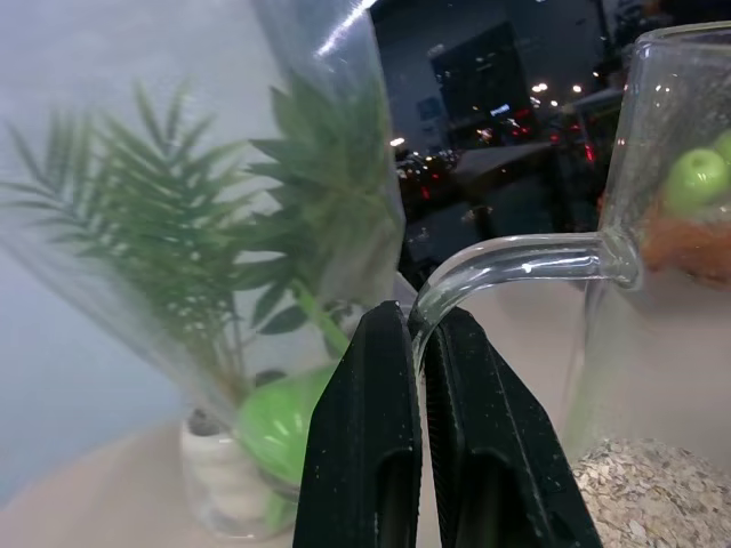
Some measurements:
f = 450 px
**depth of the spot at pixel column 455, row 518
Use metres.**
0.065 m

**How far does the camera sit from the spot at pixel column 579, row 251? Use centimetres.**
8.0 cm

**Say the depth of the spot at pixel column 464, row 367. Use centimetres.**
7.1 cm

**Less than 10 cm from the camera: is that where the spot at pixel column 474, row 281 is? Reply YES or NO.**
YES

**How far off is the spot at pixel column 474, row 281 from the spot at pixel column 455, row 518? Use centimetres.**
3.9 cm

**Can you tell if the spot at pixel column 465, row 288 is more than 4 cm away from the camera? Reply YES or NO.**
YES

